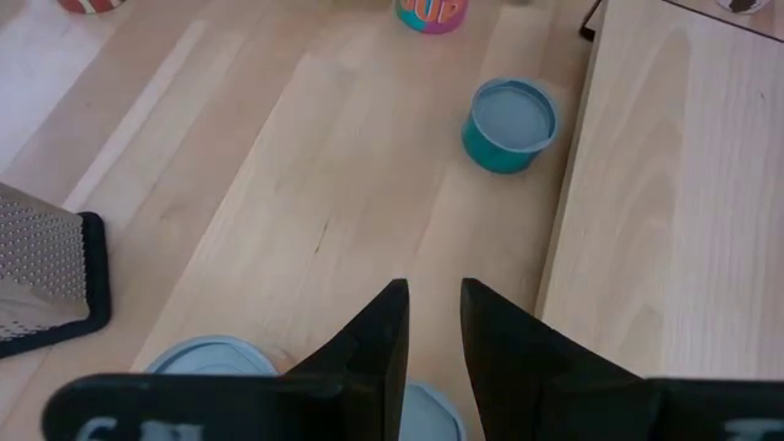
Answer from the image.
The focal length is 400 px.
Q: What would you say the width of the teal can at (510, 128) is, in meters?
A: roughly 0.061 m
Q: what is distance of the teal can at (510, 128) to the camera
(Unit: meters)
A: roughly 0.285 m
